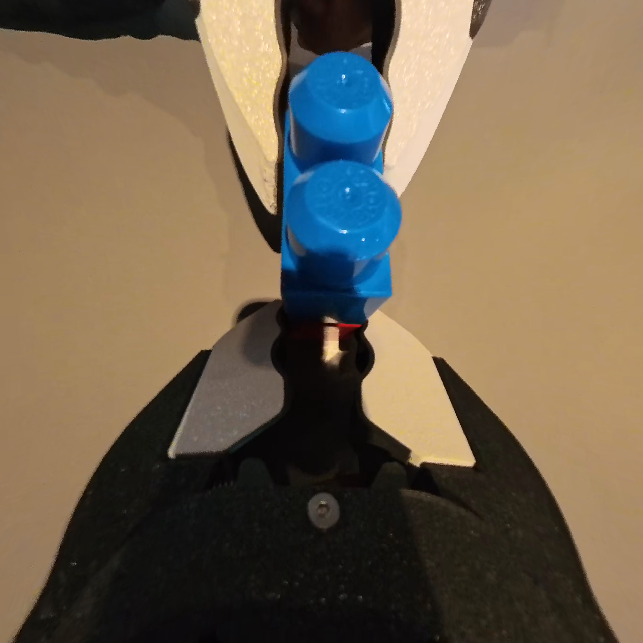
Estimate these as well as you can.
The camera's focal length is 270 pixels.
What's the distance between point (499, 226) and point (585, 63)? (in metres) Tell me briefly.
About 0.163 m apart.
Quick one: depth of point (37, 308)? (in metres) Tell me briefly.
Close to 0.145 m.
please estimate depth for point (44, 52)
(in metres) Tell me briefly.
0.182 m.
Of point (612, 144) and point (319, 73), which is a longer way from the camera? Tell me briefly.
Point (612, 144) is further away.
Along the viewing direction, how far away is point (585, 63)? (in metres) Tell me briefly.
Approximately 0.203 m.
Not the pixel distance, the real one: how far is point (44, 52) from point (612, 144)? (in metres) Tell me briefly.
Close to 0.393 m.
